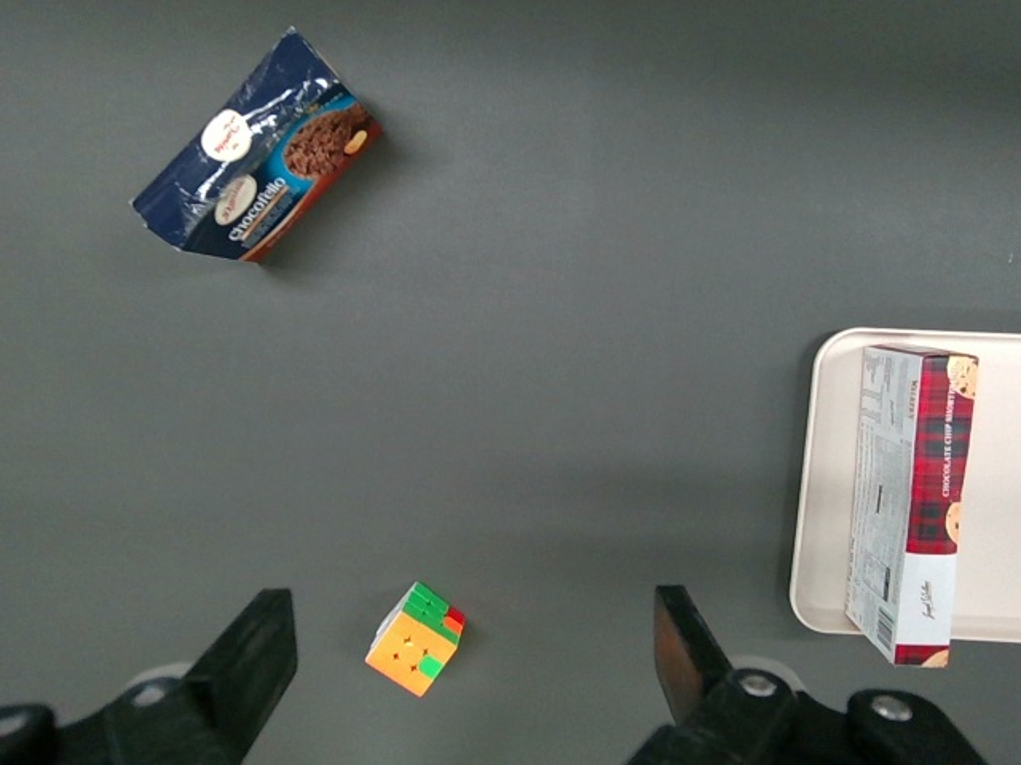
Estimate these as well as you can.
Which way should a virtual pan shift the view, right or left, so that the dark blue cookie package drifts toward the centre?
(a) left
(b) right
a
If you stood beside the camera facing the same way as the lens, which side is the red cookie box at pixel 911,502 on, left or right?
(a) right
(b) left
a
To drag the pale pink tray at pixel 823,478 toward the centre of the photo, which way should it be pulled, right or left?
(a) left
(b) right
a
Turned upside down by a half turn, would the image show the pale pink tray at pixel 823,478 in its right half?
(a) no
(b) yes
a
Turning the picture a quarter turn clockwise, is the coloured cube at pixel 415,639 then below or above the dark blue cookie package?
(a) below
(b) above
a
